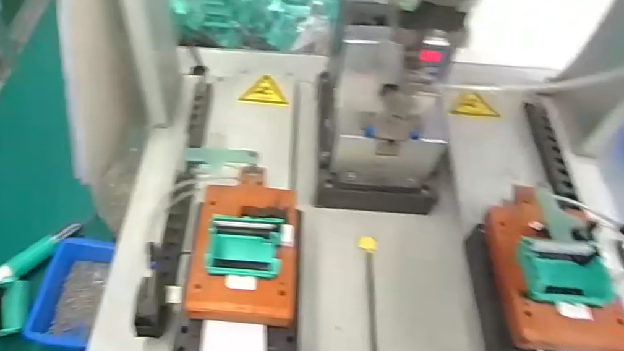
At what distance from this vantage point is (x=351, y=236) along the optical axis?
59.4cm

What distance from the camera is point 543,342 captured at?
1.441 feet

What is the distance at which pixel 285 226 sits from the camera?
0.464 m

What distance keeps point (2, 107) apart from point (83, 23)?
0.488 meters

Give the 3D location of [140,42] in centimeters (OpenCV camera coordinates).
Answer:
(-21.3, -16.3, 56.6)

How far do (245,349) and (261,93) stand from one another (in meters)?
0.415

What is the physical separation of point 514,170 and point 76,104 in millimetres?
586

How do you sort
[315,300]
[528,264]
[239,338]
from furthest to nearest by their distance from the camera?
[315,300] → [528,264] → [239,338]

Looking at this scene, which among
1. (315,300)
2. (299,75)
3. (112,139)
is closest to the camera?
(315,300)

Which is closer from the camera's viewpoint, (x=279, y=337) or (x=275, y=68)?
(x=279, y=337)

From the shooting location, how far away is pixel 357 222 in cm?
60.9

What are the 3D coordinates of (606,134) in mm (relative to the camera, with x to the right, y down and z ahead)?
(382, -51, 689)

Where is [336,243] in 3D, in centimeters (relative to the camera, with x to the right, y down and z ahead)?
(2.7, 8.5, 57.8)

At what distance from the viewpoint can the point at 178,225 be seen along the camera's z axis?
54.2 cm

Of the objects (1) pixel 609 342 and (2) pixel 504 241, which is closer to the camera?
(1) pixel 609 342

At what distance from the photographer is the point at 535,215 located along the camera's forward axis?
0.510m

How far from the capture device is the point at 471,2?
1.404 feet

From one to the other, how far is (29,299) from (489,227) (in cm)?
56.0

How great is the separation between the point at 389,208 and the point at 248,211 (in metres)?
0.209

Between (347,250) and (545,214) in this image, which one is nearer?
(545,214)

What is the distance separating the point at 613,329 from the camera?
0.446 meters

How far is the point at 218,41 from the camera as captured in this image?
1.026 metres

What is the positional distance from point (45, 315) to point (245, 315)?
0.325 m
